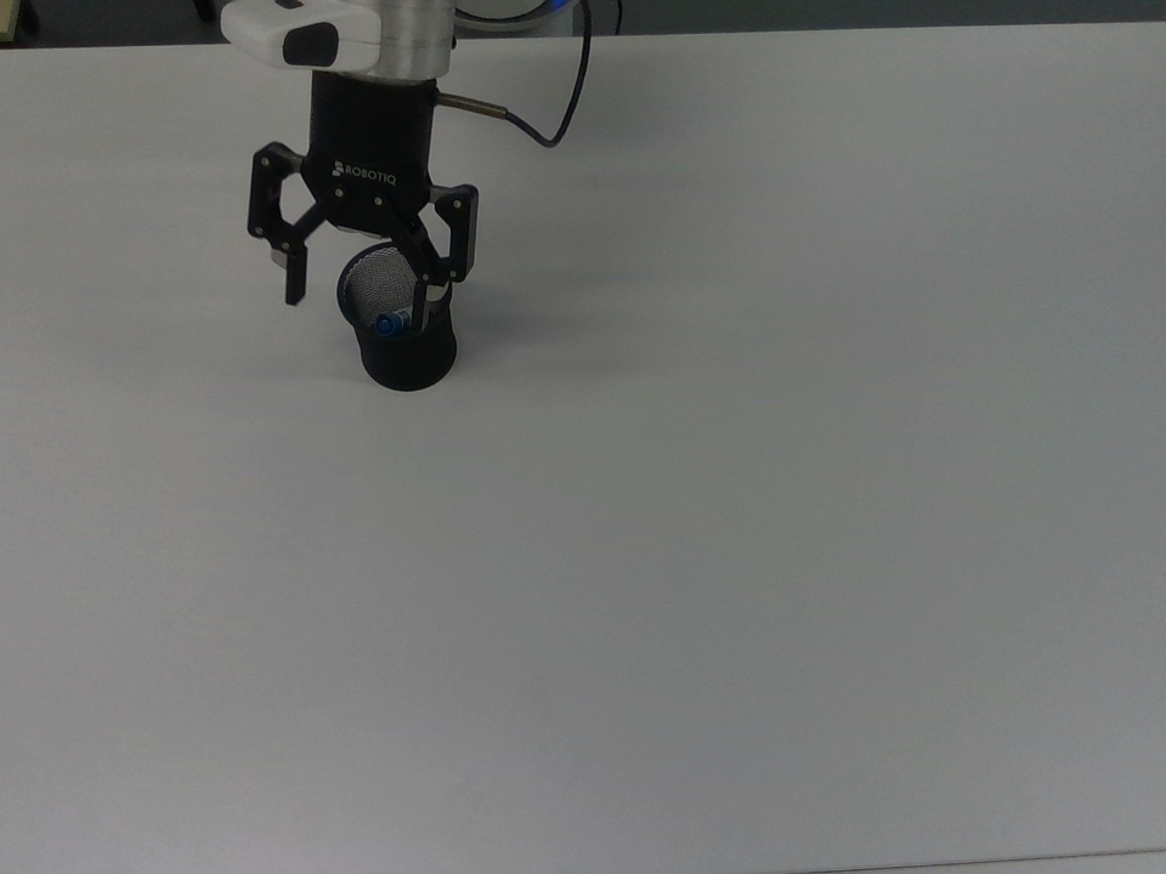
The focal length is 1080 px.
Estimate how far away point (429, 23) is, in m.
0.620
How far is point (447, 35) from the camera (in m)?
0.638
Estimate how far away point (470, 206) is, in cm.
69.9
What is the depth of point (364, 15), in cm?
60.0
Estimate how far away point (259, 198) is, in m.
0.699
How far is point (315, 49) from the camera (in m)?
0.598
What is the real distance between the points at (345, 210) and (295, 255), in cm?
5.1
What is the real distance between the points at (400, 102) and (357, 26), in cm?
5.2
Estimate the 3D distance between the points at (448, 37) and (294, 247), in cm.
17.3
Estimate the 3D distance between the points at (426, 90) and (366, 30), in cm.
6.1
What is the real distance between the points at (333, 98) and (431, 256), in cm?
12.5
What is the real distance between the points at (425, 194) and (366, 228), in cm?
4.7
